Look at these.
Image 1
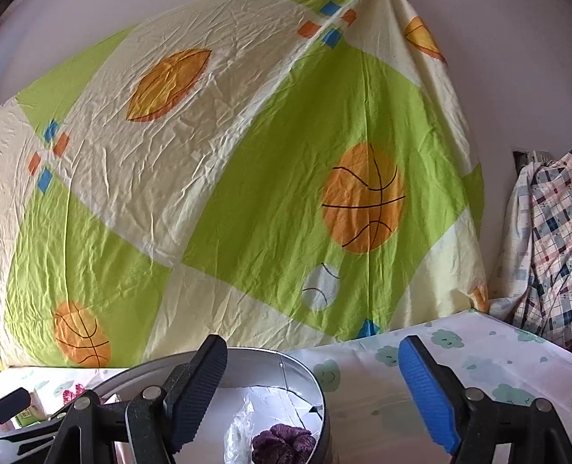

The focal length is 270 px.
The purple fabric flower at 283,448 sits 15 centimeters from the camera.
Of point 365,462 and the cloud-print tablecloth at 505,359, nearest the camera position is point 365,462.
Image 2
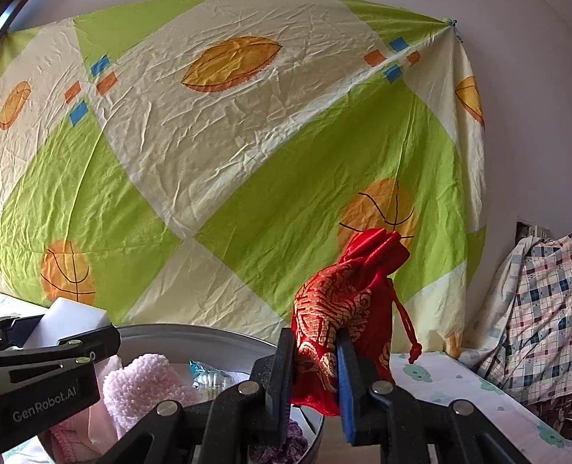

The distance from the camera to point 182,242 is 39 centimeters.
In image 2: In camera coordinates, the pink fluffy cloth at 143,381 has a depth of 16 centimeters.
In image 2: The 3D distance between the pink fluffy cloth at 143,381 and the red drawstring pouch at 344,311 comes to 17 centimeters.
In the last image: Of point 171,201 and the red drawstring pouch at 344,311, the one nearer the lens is the red drawstring pouch at 344,311.
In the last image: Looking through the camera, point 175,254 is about 39 centimeters away.
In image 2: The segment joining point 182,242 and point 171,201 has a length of 6 centimeters.
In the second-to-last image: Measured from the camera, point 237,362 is 30 centimeters away.
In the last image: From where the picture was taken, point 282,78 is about 38 centimeters away.
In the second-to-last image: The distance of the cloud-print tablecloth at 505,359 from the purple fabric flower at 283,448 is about 28 centimeters.
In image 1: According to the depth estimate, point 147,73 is 35 centimeters from the camera.
